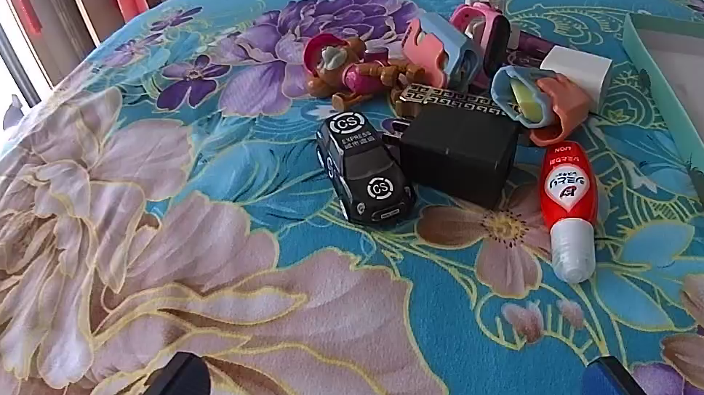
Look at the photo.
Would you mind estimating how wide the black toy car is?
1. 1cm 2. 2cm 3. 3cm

3

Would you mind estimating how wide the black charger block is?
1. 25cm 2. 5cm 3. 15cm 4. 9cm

2

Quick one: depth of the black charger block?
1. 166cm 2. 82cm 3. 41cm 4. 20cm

4

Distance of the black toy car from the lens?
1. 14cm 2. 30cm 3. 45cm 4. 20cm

4

